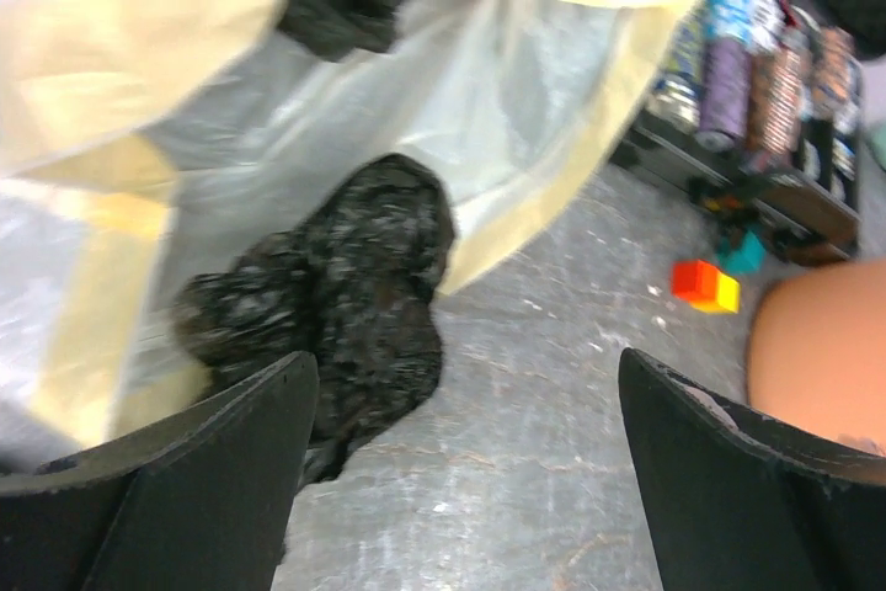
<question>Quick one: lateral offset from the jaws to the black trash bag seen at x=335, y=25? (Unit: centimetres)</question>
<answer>Left by 5.1 centimeters</answer>
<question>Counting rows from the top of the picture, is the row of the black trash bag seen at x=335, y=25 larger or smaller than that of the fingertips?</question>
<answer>Smaller</answer>
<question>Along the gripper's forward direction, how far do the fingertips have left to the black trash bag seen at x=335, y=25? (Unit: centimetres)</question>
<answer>13.5 centimeters</answer>
